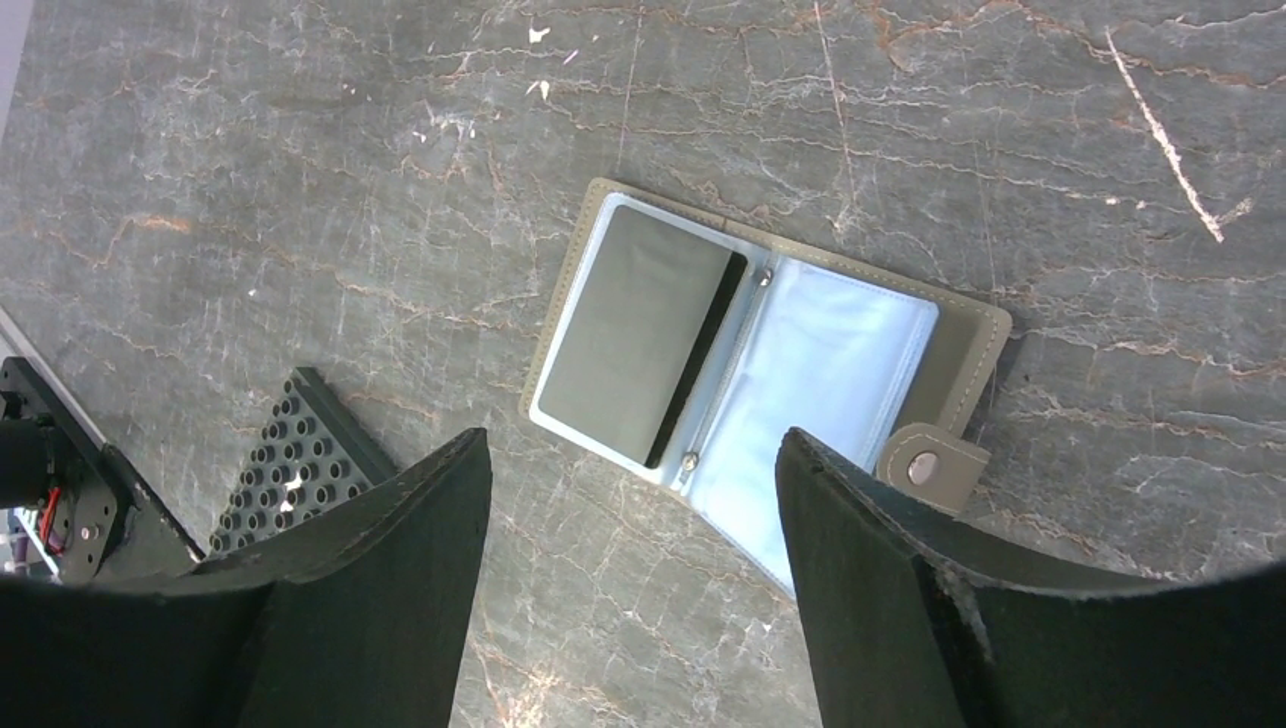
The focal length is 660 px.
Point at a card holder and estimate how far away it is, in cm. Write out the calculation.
Location: (769, 317)
Endpoints: (719, 529), (812, 247)
Span in pixels = sqrt((812 - 719)^2 + (529 - 247)^2) = 297 px
Physical span ≈ 10.3 cm
Depth = focal length * physical span / span in pixels = 660 * 10.3 / 297 = 22.9 cm
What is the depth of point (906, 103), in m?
0.21
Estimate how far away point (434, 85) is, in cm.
31.3
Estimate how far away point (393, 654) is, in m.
0.09
